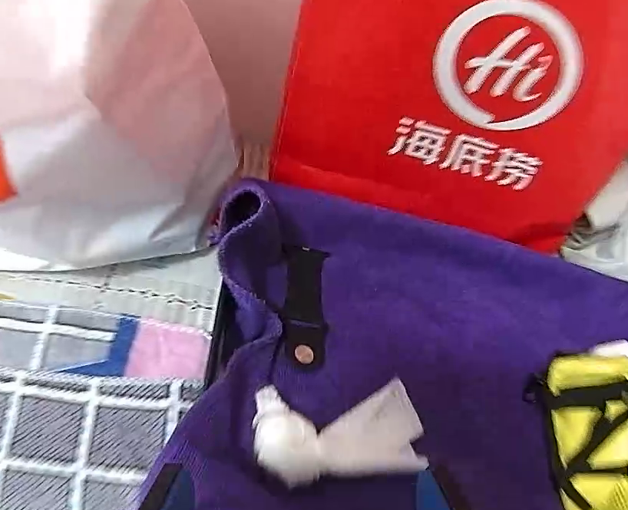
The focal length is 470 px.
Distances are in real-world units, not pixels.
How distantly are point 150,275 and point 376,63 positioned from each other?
0.178 metres

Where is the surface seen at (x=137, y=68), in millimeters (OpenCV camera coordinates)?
(-72, -81, 178)

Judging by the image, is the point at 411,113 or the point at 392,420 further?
the point at 411,113

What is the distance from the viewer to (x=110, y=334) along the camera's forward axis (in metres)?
0.237

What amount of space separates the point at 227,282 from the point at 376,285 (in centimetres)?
11.2

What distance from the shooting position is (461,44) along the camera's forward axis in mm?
229

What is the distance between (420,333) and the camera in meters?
0.287

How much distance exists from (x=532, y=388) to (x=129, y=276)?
255mm

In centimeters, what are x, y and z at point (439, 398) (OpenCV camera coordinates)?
(7.3, 8.0, 25.6)

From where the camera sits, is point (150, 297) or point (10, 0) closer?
point (10, 0)

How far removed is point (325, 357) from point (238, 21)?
250 millimetres

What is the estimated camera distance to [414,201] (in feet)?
1.013

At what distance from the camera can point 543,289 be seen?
32.9cm

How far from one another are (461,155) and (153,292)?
0.203 metres

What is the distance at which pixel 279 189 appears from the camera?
0.970 ft

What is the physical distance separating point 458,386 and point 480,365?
26 mm

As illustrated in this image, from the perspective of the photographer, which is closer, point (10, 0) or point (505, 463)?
point (10, 0)

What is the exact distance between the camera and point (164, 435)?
0.672 ft

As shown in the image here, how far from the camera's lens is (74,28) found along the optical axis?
137 mm

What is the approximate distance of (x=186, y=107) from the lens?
226 mm

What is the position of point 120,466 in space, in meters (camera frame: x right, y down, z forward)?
(-0.091, 0.095, 0.189)
